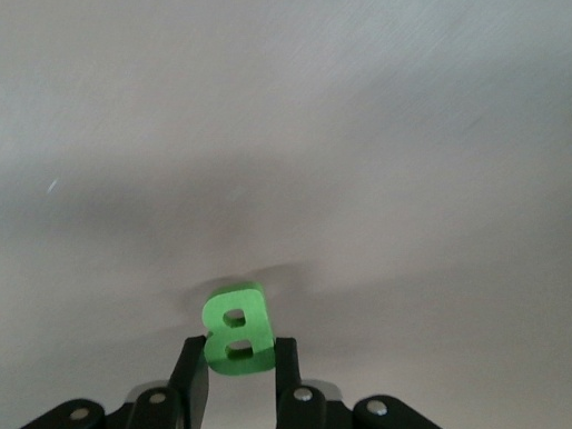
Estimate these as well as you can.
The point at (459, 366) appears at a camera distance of eighteen centimetres.
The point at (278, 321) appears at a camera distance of eighteen centimetres.
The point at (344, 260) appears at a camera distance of seventeen centimetres.
